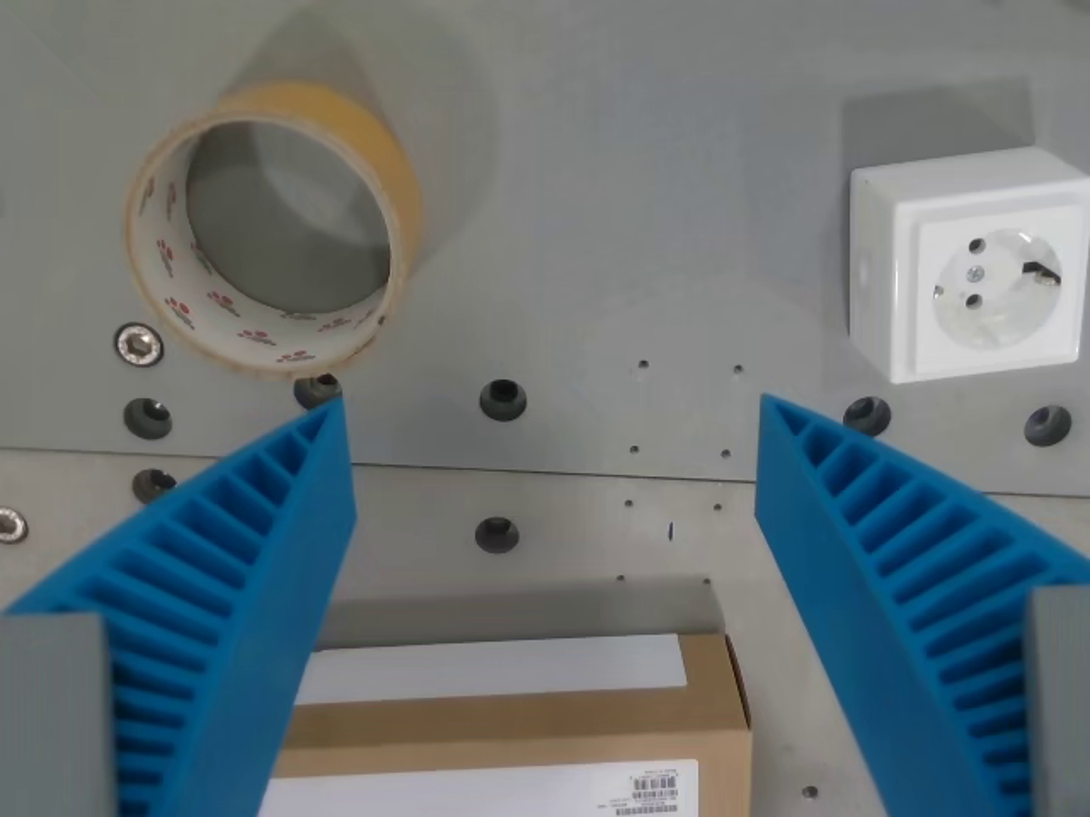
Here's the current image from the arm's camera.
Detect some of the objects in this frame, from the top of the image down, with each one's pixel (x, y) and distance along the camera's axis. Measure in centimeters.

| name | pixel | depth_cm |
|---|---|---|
| white power socket | [968, 264] | 33.9 |
| yellow tape roll | [169, 269] | 33.9 |
| cardboard box | [625, 725] | 39.3 |

